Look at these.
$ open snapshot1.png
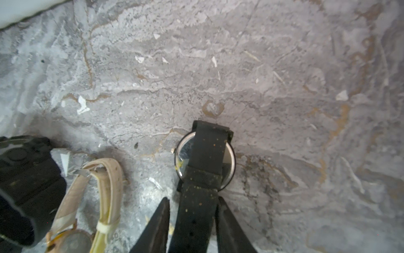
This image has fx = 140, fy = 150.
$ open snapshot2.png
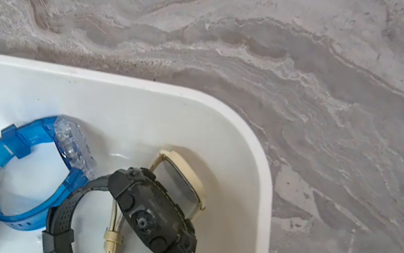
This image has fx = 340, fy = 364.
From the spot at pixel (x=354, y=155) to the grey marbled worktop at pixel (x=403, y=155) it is 3 cm.
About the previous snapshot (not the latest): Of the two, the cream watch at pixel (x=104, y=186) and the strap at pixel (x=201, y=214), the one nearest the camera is the strap.
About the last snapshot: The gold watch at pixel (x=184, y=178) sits 20 cm from the camera.
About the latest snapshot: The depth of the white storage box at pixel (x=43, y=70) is 19 cm.
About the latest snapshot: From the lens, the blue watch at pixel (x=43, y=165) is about 22 cm away.
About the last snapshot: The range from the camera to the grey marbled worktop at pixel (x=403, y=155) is 27 cm.
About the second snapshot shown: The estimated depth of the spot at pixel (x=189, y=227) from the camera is 17 cm.
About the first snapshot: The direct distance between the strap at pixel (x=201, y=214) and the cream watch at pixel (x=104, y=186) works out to 7 cm.
